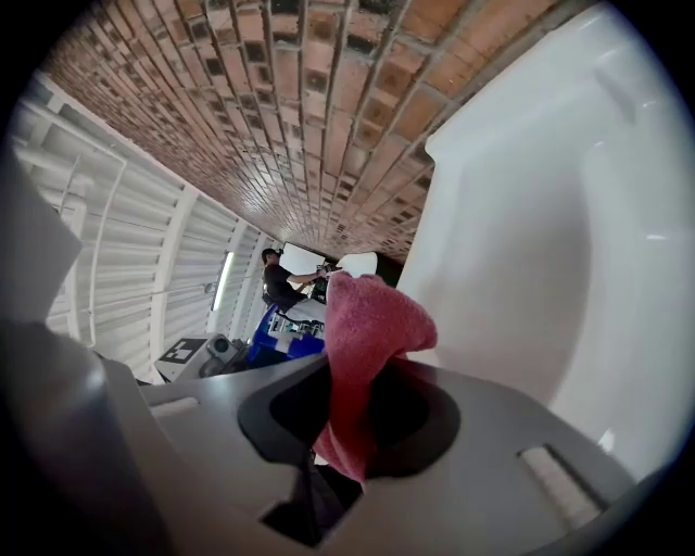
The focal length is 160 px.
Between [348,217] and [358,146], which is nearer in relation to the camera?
[358,146]

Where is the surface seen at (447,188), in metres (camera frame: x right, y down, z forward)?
(0.149, -0.129, 0.214)

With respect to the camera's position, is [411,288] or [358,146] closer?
[411,288]

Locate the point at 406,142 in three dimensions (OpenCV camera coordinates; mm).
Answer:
(116, -266, 275)

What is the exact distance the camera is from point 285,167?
535mm

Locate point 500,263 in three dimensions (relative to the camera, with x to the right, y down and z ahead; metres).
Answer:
(0.143, -0.010, 0.125)

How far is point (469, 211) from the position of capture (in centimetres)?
17.3

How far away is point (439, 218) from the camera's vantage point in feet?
0.71

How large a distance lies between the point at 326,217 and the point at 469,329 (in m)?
0.96

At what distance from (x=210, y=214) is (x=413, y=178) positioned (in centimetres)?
319.9

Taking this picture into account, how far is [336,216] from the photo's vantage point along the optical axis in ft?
2.95

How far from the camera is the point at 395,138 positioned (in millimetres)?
274

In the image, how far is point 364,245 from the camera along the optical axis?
135.5cm

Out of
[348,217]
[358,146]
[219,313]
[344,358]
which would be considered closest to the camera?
[344,358]

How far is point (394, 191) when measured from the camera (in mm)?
465

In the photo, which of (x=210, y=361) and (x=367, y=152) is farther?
(x=367, y=152)

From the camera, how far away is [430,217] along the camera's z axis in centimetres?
22.8

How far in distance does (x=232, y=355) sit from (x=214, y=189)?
169.0 cm

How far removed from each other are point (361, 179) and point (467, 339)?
496 millimetres

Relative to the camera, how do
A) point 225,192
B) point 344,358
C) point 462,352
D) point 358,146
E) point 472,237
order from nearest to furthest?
point 344,358 → point 462,352 → point 472,237 → point 358,146 → point 225,192

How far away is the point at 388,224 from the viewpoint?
2.410 feet

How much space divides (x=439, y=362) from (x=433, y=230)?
171mm

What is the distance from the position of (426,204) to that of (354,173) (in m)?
0.30
